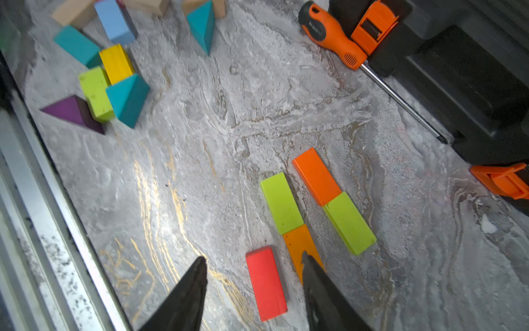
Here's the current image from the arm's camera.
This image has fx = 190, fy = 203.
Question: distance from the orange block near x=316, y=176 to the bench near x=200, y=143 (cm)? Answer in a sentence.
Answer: The orange block near x=316, y=176 and the bench near x=200, y=143 sit about 14.6 cm from each other.

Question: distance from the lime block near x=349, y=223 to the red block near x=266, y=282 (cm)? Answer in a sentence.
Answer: The lime block near x=349, y=223 and the red block near x=266, y=282 sit about 10.9 cm from each other.

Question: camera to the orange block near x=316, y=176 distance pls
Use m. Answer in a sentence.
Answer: The orange block near x=316, y=176 is at a depth of 0.218 m.

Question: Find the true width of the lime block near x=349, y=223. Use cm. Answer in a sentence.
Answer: The lime block near x=349, y=223 is roughly 3.3 cm across.

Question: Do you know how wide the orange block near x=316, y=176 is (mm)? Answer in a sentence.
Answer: The width of the orange block near x=316, y=176 is 31 mm.

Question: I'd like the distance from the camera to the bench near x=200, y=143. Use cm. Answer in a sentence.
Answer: The camera sees the bench near x=200, y=143 at a depth of 23.3 cm.

